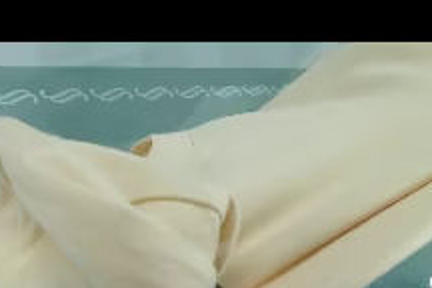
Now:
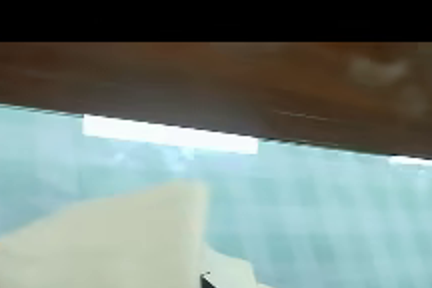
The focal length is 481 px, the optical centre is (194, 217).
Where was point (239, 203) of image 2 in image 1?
out of view
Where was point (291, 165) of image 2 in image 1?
out of view
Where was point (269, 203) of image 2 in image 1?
out of view
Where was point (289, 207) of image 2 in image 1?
out of view
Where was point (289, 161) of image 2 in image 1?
out of view
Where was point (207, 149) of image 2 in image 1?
out of view
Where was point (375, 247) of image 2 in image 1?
out of view
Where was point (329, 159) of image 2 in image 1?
out of view
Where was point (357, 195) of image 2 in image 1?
out of view
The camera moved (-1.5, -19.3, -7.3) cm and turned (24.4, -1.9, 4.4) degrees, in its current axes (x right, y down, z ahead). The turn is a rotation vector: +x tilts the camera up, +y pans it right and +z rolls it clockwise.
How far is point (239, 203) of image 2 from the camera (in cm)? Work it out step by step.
Same point in image 1: out of view, so can't triangulate
Estimated depth ≈ 60.1 cm
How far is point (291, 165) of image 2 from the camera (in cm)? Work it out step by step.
Same point in image 1: out of view, so can't triangulate
Estimated depth ≈ 68.3 cm
